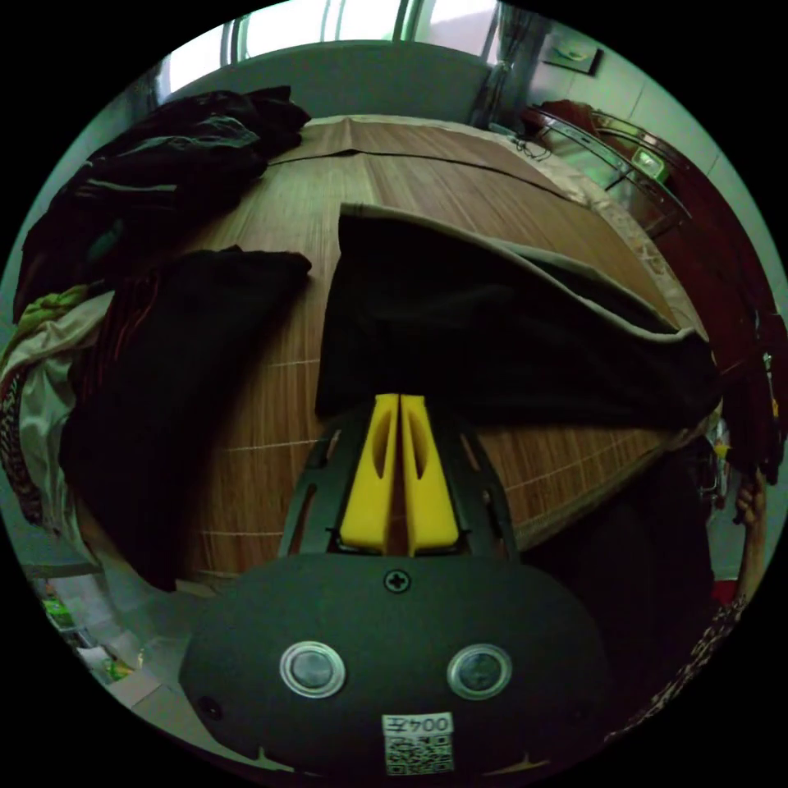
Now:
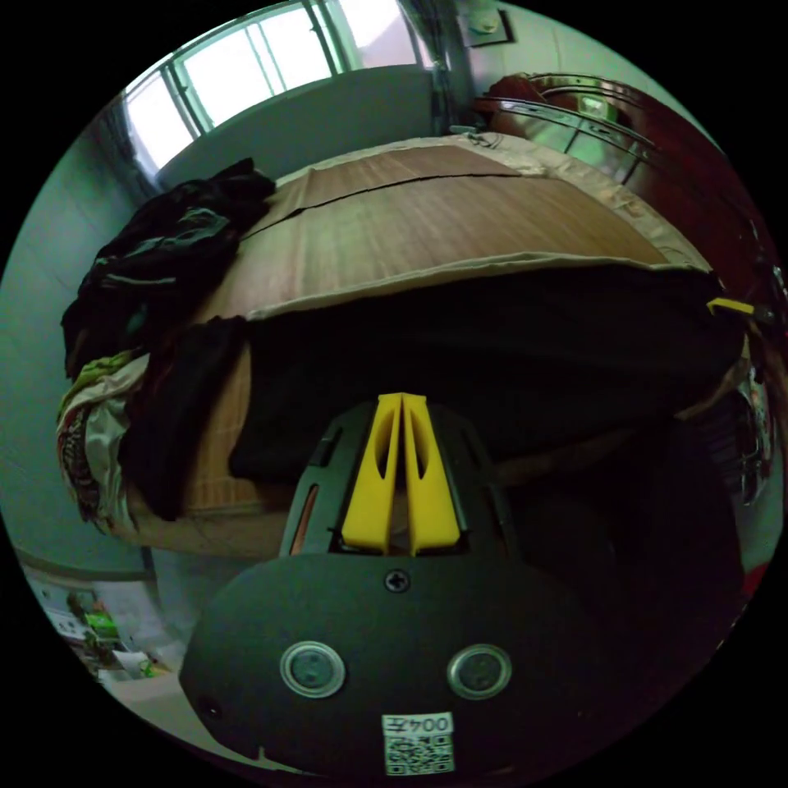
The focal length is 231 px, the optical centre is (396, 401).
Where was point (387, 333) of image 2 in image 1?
[538, 349]
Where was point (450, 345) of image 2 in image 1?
[584, 377]
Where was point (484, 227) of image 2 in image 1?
[566, 250]
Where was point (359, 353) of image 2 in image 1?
[514, 365]
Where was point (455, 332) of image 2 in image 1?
[586, 365]
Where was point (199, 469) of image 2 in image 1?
[218, 511]
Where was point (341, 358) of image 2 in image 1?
[495, 366]
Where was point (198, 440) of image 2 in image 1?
[208, 456]
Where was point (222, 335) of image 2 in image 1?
[255, 275]
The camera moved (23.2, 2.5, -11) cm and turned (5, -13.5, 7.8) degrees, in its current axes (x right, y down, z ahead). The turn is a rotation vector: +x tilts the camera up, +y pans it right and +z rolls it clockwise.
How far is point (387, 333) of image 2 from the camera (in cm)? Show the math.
In image 1: (538, 349)
Lens distortion: too large to triangulate
Depth by eye ≈ 31.8 cm
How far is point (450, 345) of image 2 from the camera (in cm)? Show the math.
In image 1: (584, 377)
Lens distortion: too large to triangulate
Depth by eye ≈ 30.1 cm
